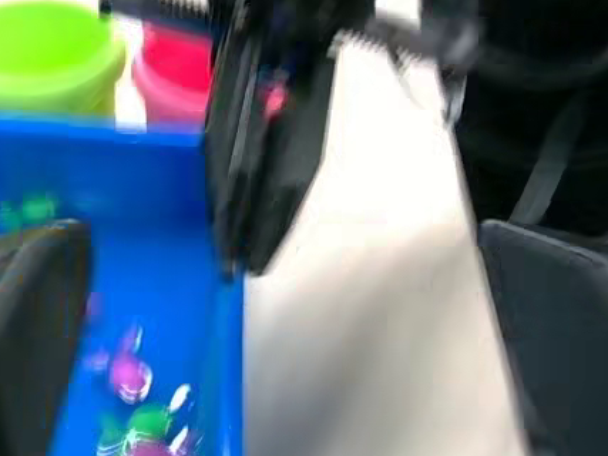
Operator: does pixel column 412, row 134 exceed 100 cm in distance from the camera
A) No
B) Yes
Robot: A)
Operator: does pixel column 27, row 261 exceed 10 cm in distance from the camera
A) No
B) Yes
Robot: A)
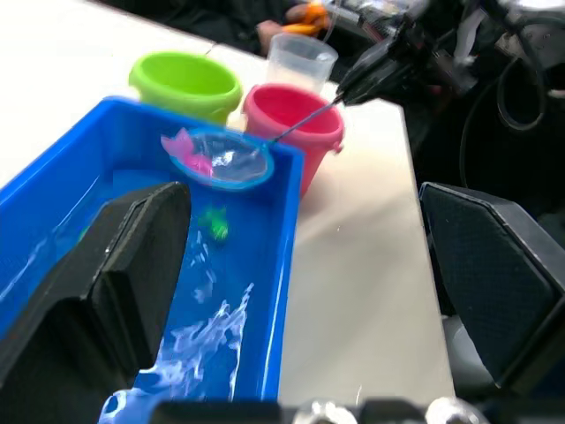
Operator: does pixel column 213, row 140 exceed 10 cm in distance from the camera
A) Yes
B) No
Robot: A)
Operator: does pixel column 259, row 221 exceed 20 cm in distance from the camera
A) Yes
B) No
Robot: A)
